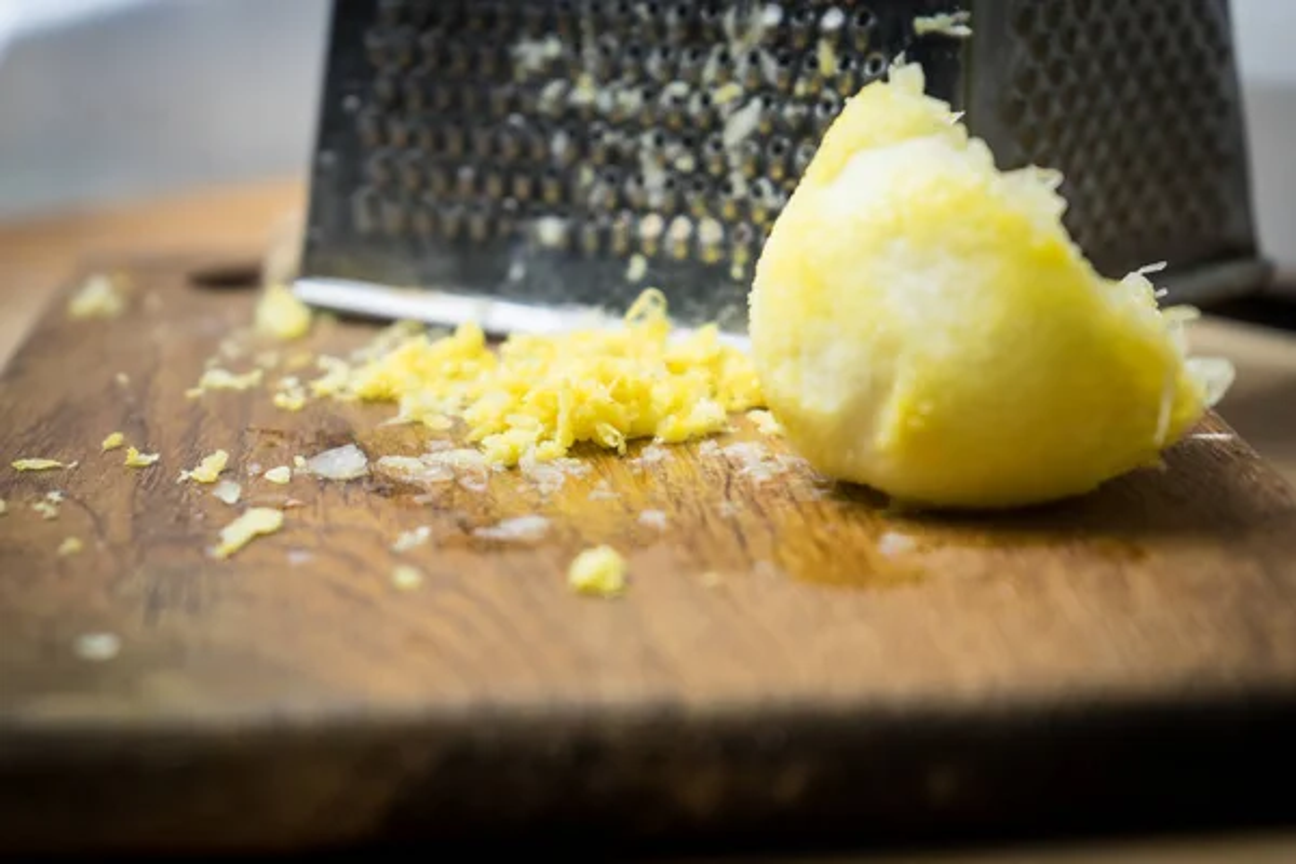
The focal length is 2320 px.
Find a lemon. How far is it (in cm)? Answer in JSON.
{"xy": [957, 325], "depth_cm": 31.1}
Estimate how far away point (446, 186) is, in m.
0.444
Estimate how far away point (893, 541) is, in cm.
31.4
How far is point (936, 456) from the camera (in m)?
0.316
